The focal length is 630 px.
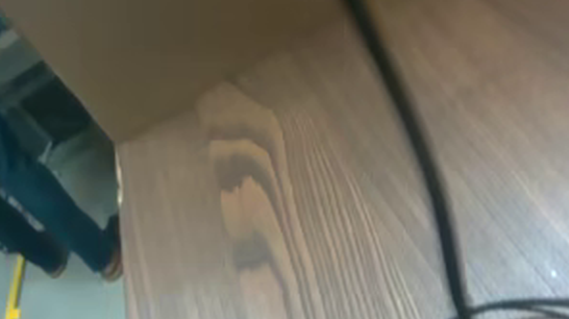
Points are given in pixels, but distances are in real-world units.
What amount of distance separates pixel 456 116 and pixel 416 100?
0.054 m

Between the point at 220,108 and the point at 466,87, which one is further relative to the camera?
the point at 220,108

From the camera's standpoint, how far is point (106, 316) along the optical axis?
1.945 m

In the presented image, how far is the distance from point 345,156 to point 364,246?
0.399 feet

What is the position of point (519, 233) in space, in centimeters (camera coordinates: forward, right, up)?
(54.1, 19.3, -6.1)

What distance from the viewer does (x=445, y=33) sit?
74.0cm

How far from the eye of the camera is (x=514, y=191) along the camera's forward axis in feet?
1.868

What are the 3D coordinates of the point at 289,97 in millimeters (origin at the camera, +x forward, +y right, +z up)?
(796, 4, 79)

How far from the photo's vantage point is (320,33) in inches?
33.63

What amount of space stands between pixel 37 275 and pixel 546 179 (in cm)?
207.1

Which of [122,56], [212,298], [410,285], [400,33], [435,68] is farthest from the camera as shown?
[122,56]

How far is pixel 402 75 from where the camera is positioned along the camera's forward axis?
0.727m

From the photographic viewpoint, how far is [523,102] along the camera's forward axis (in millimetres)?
626

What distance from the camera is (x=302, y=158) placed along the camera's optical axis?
2.346 ft

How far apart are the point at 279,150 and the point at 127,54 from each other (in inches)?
10.29

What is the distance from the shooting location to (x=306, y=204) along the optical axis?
66.8 cm

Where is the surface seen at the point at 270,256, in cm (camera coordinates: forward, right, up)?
(64.5, -1.6, -9.9)

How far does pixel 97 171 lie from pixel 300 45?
1.691m

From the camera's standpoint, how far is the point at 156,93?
87.7 centimetres

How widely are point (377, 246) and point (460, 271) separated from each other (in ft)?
0.266

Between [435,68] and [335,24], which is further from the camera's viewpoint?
[335,24]

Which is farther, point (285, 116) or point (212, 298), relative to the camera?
point (285, 116)

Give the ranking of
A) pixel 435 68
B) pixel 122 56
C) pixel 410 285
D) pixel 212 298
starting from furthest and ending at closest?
pixel 122 56 > pixel 435 68 > pixel 212 298 > pixel 410 285
